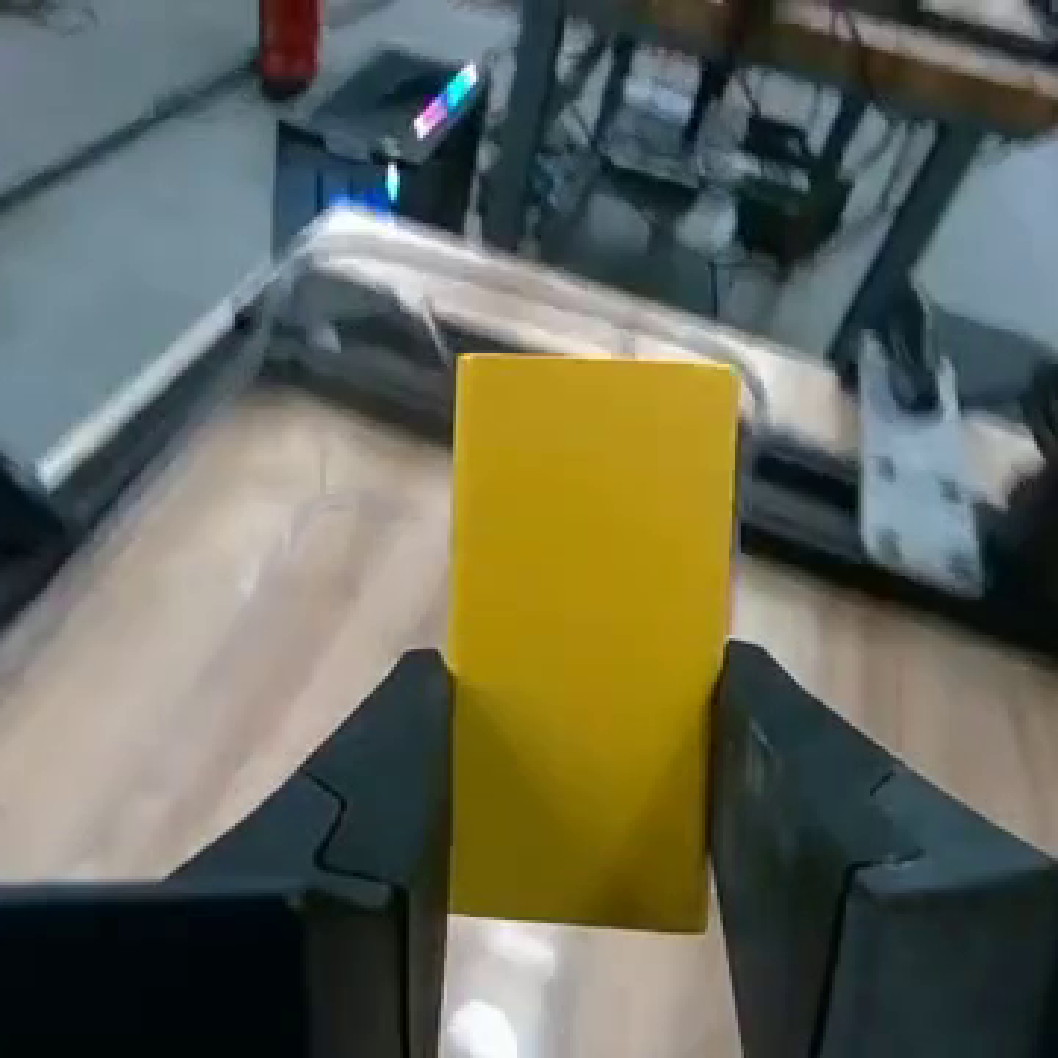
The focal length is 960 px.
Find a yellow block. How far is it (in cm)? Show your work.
Pixel: (598, 439)
Endpoints: (575, 920), (599, 359)
Span in the image = √((599 - 575)² + (920 - 359)²) = 562 px
True span ≈ 5.8 cm
Depth = focal length × true span / span in the image = 960 × 5.8 / 562 = 9.9 cm
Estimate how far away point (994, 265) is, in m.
2.811
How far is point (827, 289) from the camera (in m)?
2.393
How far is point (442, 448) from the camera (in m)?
0.429
